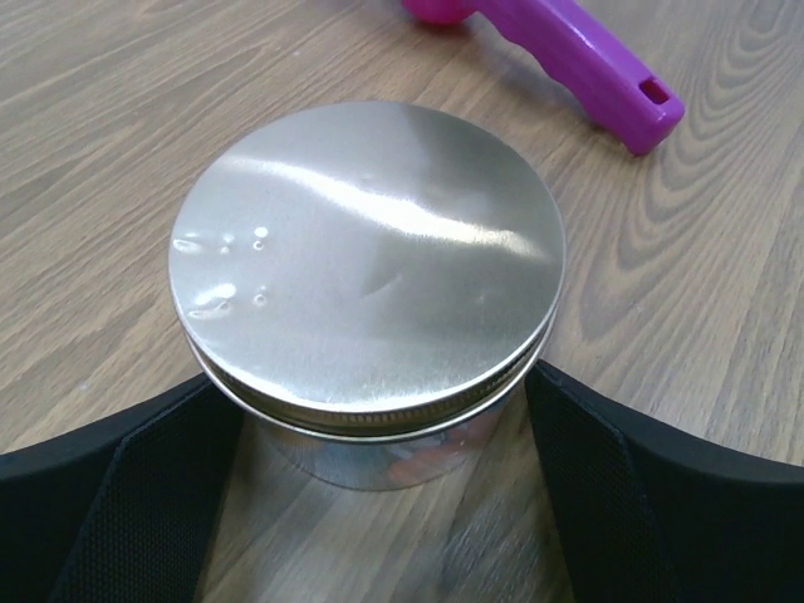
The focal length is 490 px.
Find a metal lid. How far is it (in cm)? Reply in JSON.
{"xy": [367, 251], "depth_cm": 9.8}
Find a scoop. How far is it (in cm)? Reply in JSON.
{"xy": [579, 53], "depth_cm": 20.8}
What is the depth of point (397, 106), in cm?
12.2
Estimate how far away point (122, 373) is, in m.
0.155
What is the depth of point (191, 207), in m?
0.104
